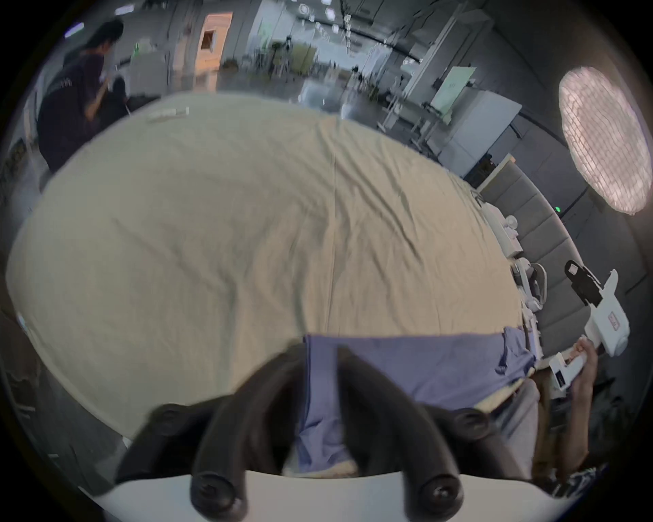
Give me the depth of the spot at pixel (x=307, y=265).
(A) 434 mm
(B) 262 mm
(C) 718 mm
(B) 262 mm
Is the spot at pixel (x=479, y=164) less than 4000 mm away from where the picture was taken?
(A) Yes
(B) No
(A) Yes
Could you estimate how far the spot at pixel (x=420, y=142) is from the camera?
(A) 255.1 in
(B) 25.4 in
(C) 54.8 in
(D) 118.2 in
(D) 118.2 in
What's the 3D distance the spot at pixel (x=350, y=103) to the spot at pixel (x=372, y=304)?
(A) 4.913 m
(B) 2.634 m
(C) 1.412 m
(A) 4.913 m
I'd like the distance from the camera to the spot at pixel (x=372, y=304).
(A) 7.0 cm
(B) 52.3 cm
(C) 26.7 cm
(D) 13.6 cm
(C) 26.7 cm
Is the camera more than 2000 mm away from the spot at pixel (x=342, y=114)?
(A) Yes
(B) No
(A) Yes
